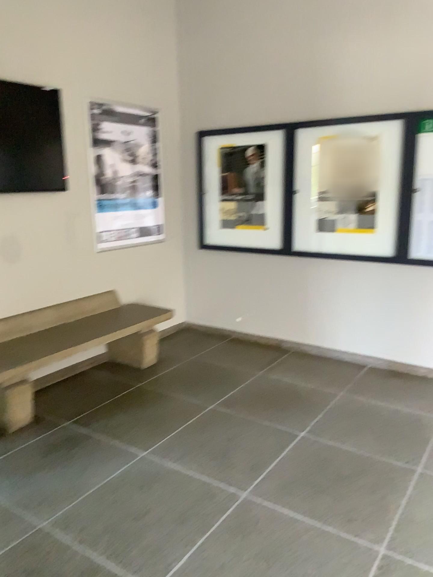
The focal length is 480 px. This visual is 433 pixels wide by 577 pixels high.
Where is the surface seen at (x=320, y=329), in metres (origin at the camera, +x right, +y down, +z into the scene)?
(0.93, 0.42, 4.29)

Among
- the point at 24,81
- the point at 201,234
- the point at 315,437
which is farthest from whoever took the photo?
the point at 201,234

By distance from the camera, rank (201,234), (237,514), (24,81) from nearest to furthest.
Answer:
(237,514), (24,81), (201,234)

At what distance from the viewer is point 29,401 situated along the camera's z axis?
312 cm

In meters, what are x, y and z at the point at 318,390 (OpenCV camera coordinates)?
(0.75, 0.79, 3.53)

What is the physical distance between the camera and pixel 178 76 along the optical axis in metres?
4.65

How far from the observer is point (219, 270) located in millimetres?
4824

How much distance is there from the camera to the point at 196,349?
4426 mm

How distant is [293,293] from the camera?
14.4ft

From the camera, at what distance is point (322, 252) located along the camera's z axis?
414 centimetres

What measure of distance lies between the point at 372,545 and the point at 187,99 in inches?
158

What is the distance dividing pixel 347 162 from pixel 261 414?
2.12m

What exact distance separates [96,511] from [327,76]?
11.4 feet

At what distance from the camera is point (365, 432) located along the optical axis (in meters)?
2.92

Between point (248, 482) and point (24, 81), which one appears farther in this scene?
point (24, 81)

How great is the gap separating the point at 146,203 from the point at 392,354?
8.28 ft

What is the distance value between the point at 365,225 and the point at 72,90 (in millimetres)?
2516

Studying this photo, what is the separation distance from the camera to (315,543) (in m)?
2.06

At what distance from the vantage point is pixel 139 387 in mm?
3625

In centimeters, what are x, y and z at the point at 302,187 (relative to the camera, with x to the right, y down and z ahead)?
(74, -82, 414)

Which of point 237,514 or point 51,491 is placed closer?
point 237,514

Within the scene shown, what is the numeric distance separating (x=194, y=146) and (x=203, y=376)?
7.42 feet

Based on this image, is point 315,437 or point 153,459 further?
point 315,437
